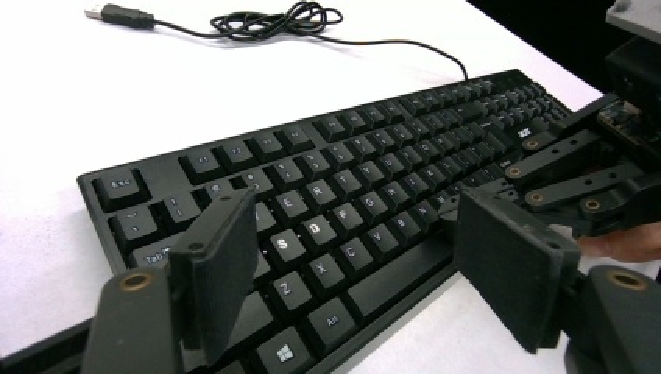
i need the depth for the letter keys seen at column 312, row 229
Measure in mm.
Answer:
166 mm
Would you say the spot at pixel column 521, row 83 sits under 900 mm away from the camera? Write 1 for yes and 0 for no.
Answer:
1
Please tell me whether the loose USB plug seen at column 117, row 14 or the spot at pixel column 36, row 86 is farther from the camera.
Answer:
the loose USB plug seen at column 117, row 14
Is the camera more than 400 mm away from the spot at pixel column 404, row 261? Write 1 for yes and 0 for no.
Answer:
0
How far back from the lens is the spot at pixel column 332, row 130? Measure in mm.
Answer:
215 mm
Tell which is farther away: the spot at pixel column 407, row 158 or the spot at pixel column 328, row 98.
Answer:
the spot at pixel column 328, row 98
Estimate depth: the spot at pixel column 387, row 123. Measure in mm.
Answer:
244 mm
